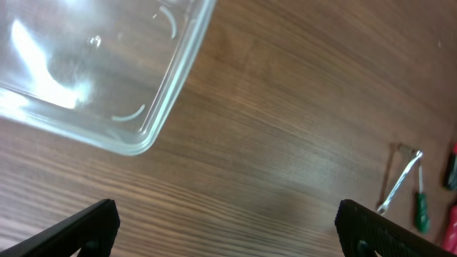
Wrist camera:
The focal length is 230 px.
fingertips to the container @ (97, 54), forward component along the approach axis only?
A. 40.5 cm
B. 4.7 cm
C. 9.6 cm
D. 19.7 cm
D.
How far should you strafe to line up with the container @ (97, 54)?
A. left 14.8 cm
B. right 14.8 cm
A.
